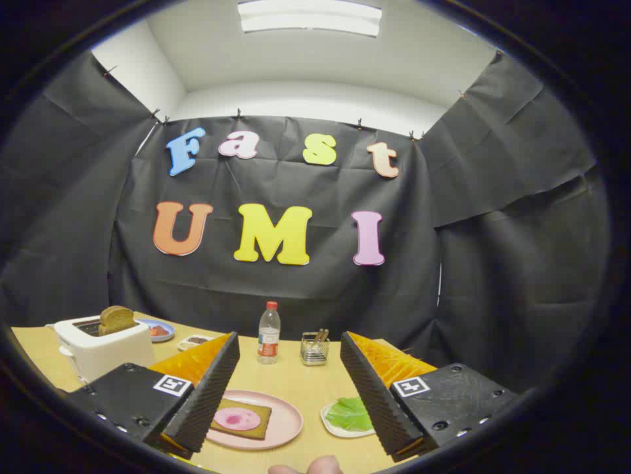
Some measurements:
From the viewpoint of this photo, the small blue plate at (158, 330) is twenty-one inches away.
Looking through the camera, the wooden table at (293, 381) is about seventeen inches away.
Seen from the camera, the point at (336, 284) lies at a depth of thirty-nine inches.
